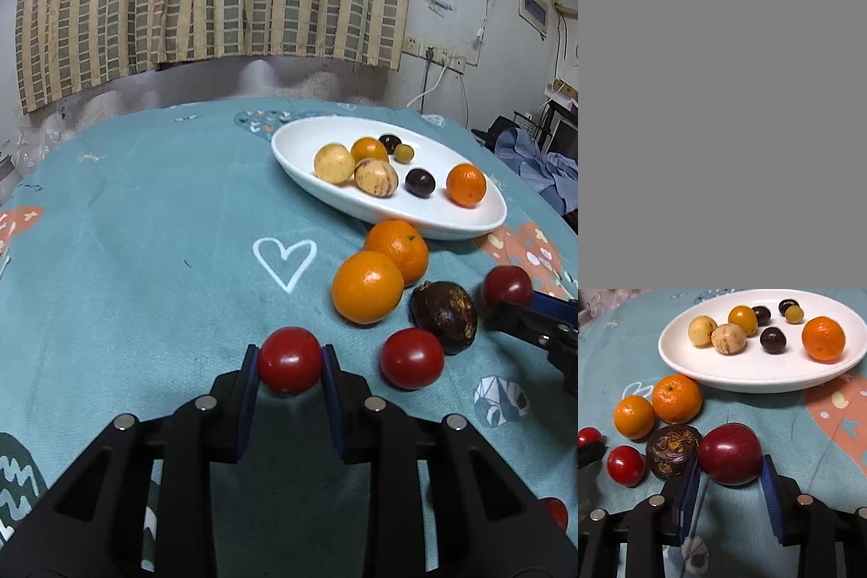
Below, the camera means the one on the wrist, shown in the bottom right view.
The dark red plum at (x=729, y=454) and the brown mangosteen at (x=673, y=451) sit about 47 mm from each other.
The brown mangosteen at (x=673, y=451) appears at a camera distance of 143 mm.
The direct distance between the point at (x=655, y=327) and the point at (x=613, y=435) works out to 243 mm.
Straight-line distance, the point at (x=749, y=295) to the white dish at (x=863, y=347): 223 mm.
